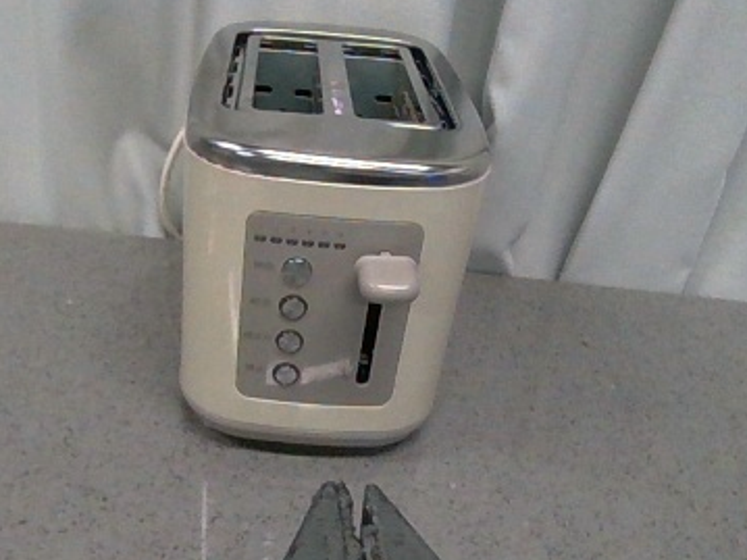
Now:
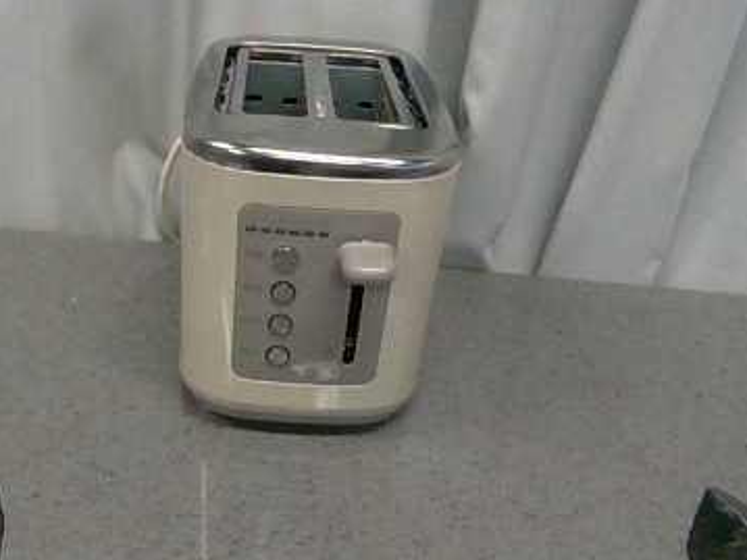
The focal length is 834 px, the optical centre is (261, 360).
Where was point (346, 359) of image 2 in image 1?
[360, 378]
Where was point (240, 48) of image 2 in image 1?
[250, 35]
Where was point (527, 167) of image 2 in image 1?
[553, 166]
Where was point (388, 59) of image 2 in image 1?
[409, 49]
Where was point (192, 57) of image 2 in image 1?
[198, 42]
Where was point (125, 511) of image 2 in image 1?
[118, 541]
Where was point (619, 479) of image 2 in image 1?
[650, 511]
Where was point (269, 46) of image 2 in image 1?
[281, 34]
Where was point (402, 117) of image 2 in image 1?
[426, 115]
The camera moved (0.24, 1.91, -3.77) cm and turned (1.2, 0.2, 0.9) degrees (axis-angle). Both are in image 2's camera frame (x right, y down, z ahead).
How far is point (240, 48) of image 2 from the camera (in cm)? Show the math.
Match in image 1: (250, 35)
Lens distortion: small
Without the rotation = (250, 35) rotated by (-1.2, -0.2, -0.9) degrees = (242, 55)
Disparity in y = 55 - 48 = 7 px, too small to triangulate
Depth by eye ≈ 56.4 cm
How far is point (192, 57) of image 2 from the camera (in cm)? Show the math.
Match in image 1: (198, 42)
Lens distortion: small
Without the rotation = (198, 42) rotated by (-1.2, -0.2, -0.9) degrees = (191, 63)
Disparity in y = 63 - 57 = 6 px, too small to triangulate
Depth by eye ≈ 64.2 cm
